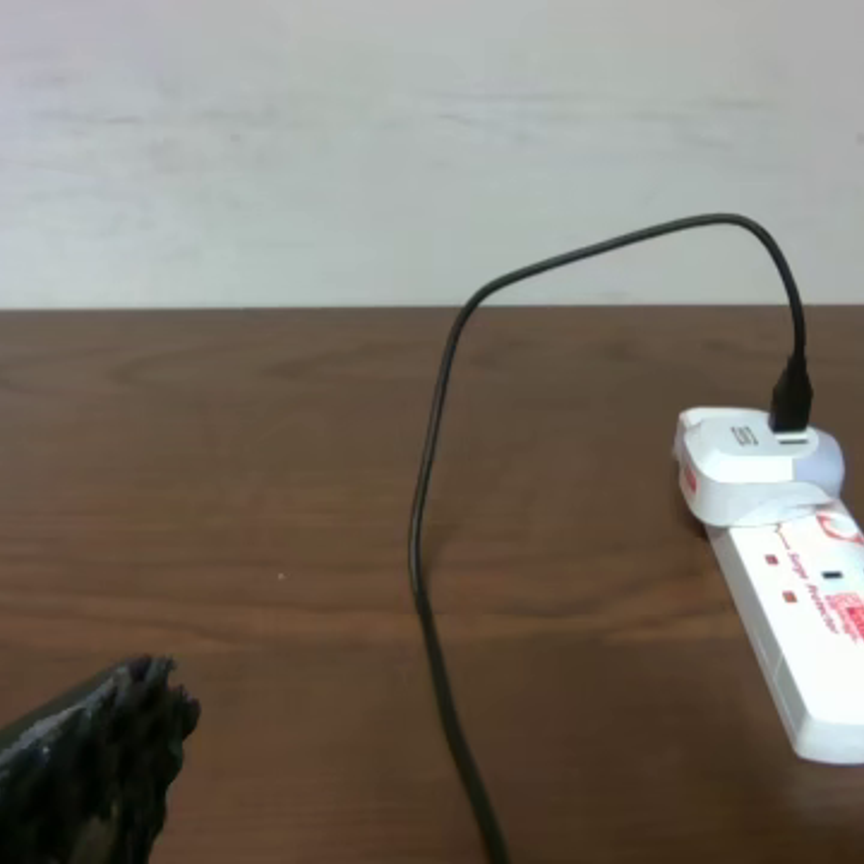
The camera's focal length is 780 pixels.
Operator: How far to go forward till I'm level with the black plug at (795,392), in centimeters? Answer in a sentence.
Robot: Along where the gripper points, the separation between its tips and the black plug at (795,392) is 24.6 cm.
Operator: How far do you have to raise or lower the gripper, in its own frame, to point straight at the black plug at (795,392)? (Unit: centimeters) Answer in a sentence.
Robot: The up/down offset of the black plug at (795,392) from the tool axis, in the end effector's frame, is 5.6 cm down.
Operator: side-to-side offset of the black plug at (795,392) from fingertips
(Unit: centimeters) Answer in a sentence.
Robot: To be in line with the black plug at (795,392), the fingertips should slide 11.0 cm right.
